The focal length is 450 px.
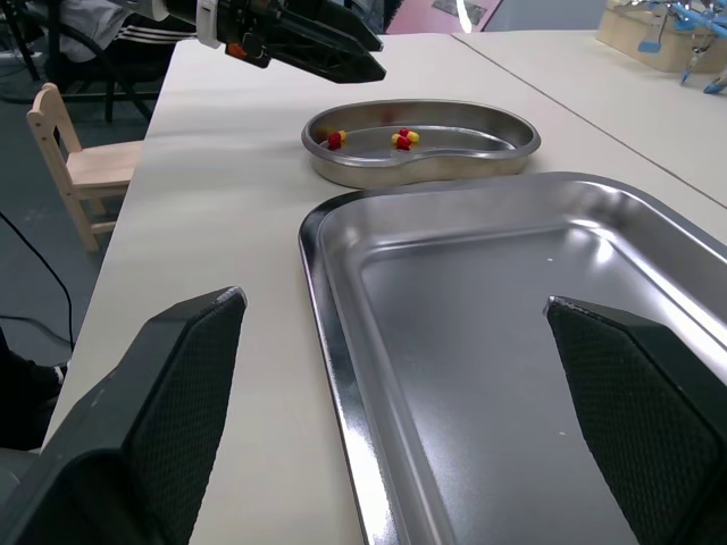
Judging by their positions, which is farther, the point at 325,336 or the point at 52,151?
the point at 52,151

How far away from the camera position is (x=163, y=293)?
0.728 ft

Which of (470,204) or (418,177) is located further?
(418,177)

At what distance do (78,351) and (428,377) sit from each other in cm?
15.4

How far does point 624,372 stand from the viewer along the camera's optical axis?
0.243 feet

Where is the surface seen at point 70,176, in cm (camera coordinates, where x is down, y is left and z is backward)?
(-24.2, 70.1, -105.2)

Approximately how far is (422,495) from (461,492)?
0.015 m

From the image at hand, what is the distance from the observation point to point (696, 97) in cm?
46.0

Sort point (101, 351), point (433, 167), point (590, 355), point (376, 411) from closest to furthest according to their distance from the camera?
point (590, 355)
point (376, 411)
point (101, 351)
point (433, 167)

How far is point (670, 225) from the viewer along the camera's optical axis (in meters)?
0.233

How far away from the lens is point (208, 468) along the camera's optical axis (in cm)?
7.8

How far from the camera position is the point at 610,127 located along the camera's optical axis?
0.392m

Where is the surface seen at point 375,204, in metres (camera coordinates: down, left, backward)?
(-0.041, -0.008, -0.249)

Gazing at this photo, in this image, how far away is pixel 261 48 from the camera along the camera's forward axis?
0.901ft

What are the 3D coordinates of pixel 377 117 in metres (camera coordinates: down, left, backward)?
(-0.136, -0.014, -0.375)

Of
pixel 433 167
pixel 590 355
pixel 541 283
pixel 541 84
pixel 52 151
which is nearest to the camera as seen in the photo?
pixel 590 355

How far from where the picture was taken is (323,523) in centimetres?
13.9

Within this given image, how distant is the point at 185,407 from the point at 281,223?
207 mm

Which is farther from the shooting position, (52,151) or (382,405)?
(52,151)

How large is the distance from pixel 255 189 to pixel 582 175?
211 millimetres

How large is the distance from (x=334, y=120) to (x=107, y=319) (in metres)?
0.235

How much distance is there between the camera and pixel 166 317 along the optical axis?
75mm
